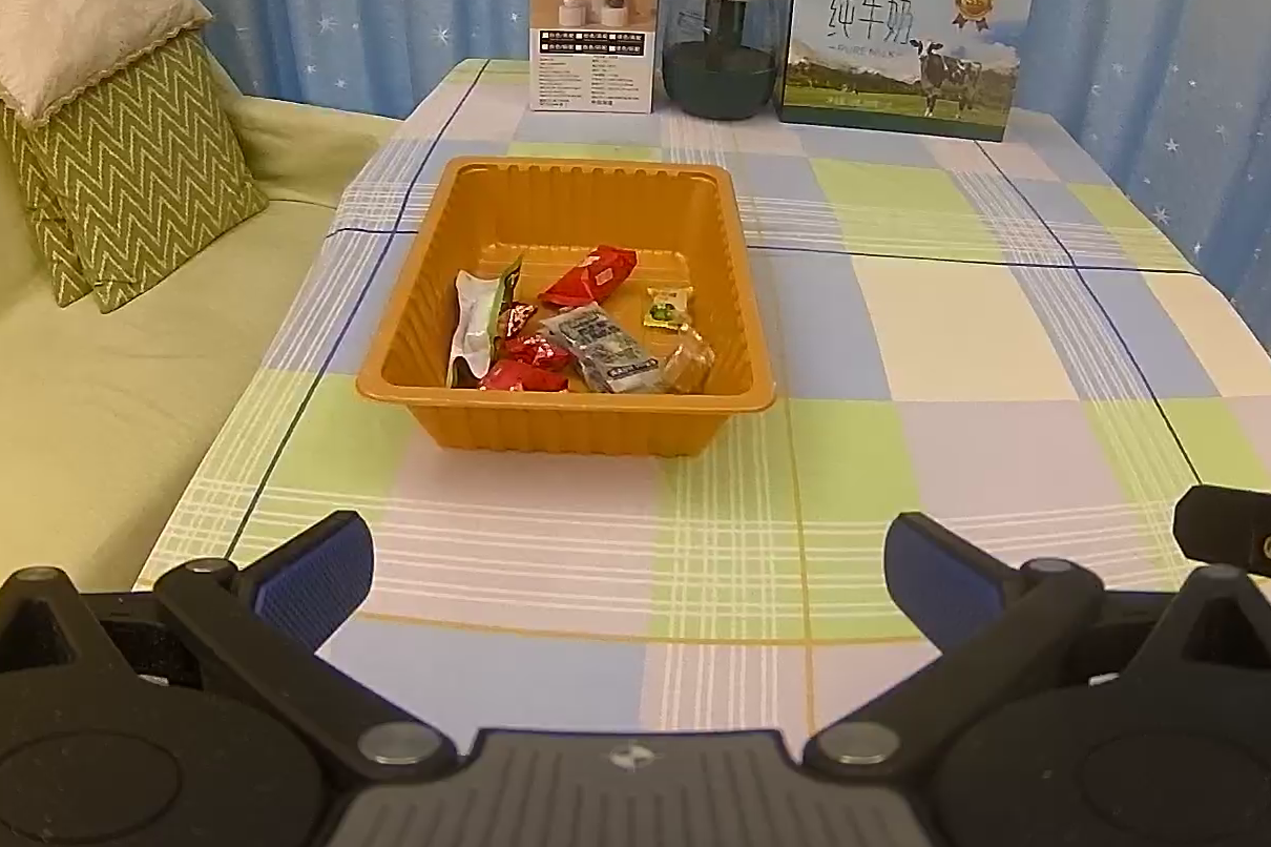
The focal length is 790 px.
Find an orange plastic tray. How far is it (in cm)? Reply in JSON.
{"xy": [582, 188], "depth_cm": 59.1}
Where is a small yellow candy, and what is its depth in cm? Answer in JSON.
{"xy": [668, 306], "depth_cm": 53.7}
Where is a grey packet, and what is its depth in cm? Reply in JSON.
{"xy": [605, 351], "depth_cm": 48.0}
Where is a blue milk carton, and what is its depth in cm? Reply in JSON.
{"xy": [902, 31], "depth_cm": 76.8}
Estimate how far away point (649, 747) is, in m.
0.060
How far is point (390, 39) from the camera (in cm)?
130.7
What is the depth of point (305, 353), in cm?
50.1
